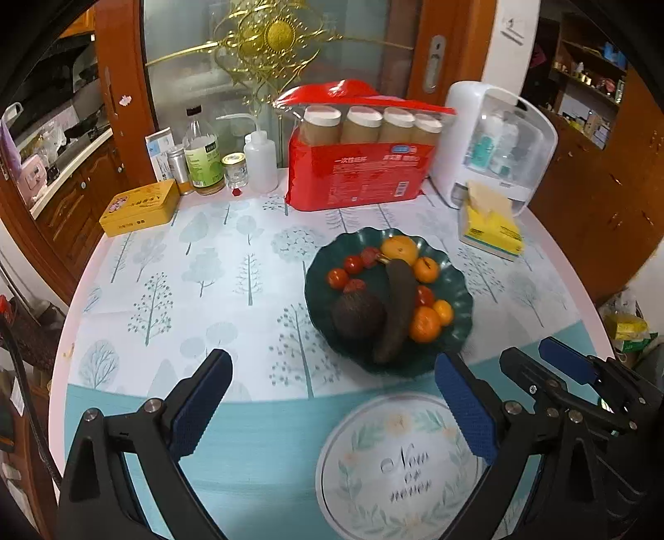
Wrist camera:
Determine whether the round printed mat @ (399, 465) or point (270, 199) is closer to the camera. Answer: the round printed mat @ (399, 465)
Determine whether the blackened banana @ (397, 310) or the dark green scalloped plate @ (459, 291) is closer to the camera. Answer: the blackened banana
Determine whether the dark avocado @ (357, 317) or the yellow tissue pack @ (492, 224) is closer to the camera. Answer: the dark avocado
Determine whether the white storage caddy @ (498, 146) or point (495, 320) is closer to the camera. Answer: point (495, 320)
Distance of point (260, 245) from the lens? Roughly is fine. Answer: 40cm
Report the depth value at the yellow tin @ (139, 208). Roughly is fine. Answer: 39cm
